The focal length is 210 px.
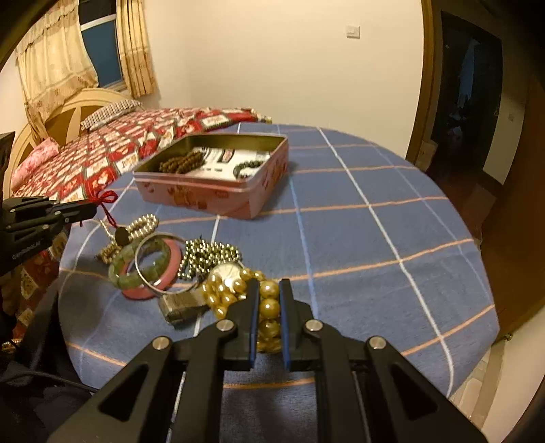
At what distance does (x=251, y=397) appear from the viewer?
0.328ft

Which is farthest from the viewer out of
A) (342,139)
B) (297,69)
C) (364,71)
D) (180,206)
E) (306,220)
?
(297,69)

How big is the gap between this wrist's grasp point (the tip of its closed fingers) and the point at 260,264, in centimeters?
5.9

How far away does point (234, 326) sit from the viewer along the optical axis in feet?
0.253

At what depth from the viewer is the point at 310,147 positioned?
1.189ft

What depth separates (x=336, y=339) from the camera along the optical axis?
0.226 ft

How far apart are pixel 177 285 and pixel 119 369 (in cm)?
9.8

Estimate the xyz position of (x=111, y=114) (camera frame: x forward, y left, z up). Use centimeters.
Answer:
(126.7, 141.1, 107.1)

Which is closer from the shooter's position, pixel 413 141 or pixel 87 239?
pixel 87 239

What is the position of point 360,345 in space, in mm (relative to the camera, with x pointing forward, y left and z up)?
(68, -37, -45)

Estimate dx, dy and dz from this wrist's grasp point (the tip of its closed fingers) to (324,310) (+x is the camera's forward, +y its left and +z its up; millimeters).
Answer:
(19, -44, -24)

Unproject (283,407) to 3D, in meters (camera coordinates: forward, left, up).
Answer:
(0.093, -0.010, -0.106)

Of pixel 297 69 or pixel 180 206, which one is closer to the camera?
pixel 180 206

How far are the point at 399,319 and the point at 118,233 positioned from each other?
0.971 feet

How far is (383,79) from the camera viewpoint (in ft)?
2.742

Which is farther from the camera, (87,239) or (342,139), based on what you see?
(342,139)

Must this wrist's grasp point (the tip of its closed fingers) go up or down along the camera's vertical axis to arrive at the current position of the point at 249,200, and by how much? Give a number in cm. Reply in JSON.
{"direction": "up", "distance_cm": 6.9}

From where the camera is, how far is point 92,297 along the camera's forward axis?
151mm

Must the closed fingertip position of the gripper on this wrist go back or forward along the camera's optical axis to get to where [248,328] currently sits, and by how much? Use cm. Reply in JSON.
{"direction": "back", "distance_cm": 4.9}

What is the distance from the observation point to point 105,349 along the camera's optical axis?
0.384 ft

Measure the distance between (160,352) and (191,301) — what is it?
0.300 ft

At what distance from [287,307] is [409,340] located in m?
0.111

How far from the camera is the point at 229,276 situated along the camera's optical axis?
0.489ft

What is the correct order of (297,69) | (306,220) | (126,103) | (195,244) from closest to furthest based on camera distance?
(195,244) → (306,220) → (297,69) → (126,103)

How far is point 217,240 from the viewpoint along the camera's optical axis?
0.212 metres

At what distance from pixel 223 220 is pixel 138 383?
0.651ft

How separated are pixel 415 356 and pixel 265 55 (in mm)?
1846
